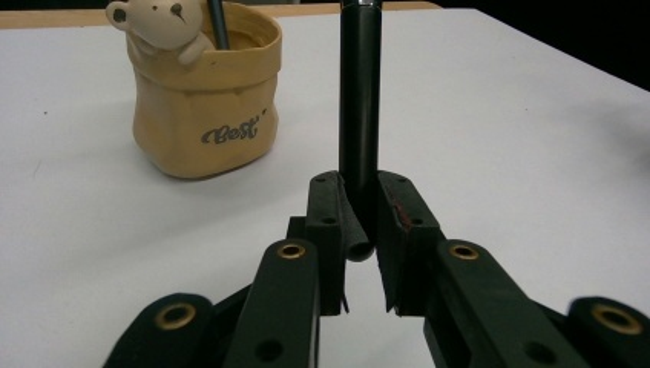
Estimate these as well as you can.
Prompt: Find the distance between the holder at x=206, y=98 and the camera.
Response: Around 16.3 cm

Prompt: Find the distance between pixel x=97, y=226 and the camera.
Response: Around 16.4 cm

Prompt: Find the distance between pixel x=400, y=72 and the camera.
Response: Around 34.9 cm

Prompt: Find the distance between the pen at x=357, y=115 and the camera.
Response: Around 8.4 cm

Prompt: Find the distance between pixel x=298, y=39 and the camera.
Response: Around 36.8 cm

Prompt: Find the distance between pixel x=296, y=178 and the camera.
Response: Around 21.2 cm

